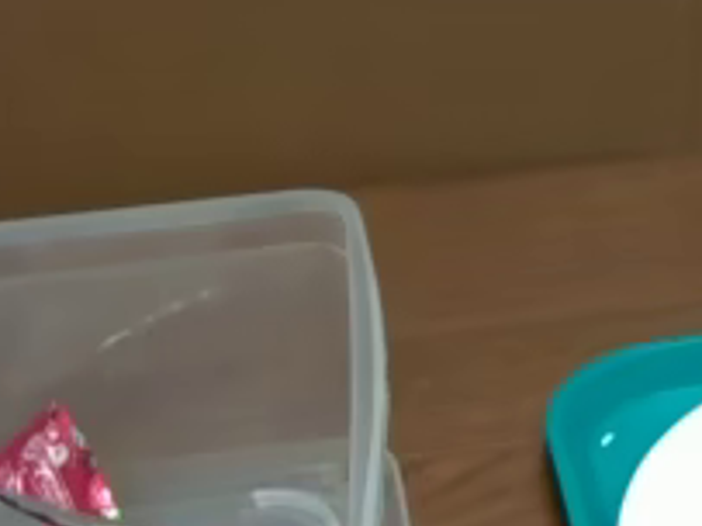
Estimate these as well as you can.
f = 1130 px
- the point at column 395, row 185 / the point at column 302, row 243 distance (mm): 274
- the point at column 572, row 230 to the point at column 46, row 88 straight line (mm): 265
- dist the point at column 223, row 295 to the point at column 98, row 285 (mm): 36
